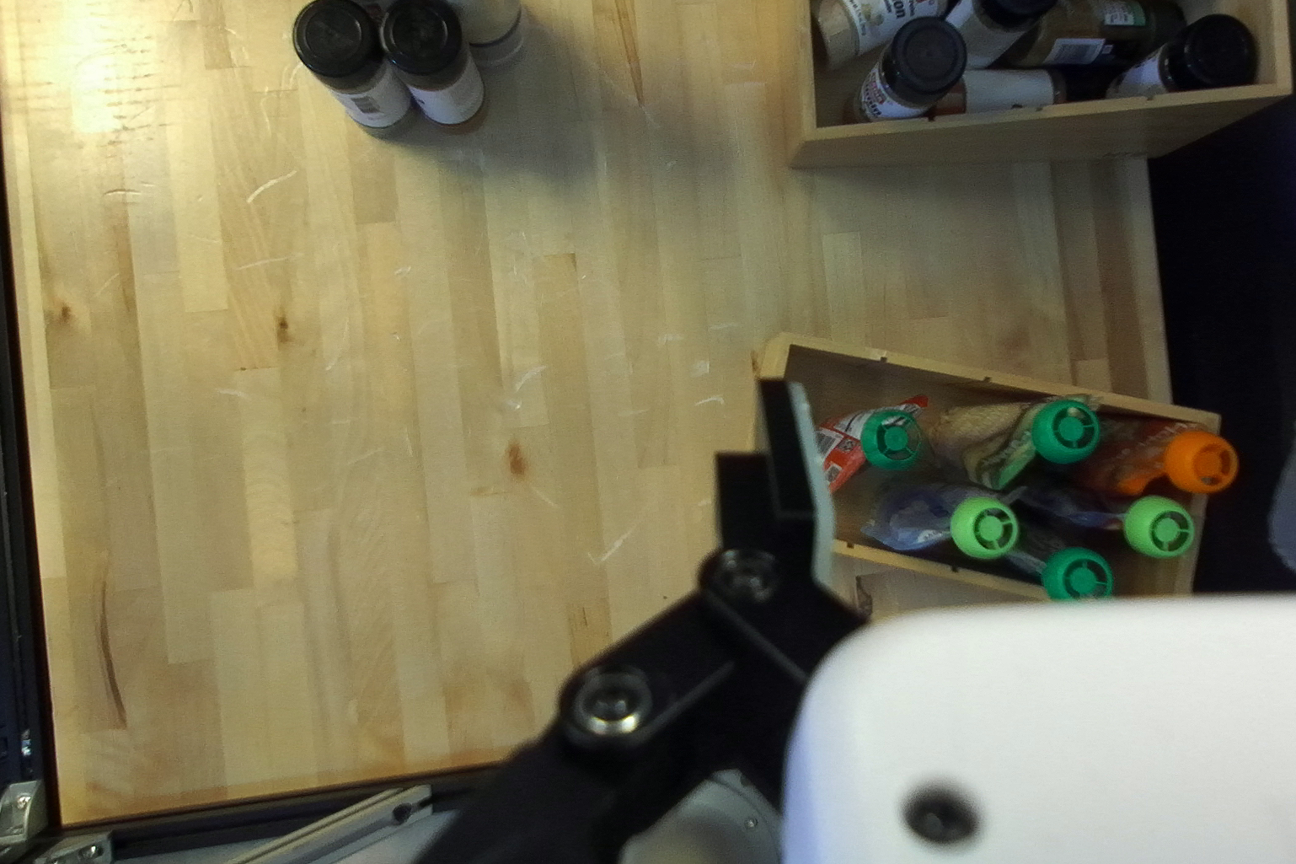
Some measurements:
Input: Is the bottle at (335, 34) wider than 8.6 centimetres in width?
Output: no
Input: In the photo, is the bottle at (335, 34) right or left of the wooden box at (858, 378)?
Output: left
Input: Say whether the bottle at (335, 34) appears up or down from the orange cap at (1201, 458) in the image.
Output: up
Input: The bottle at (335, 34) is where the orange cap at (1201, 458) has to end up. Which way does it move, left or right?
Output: left
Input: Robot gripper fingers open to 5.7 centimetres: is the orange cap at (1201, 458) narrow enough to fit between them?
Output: yes
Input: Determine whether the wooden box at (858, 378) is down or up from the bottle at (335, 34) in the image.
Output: down
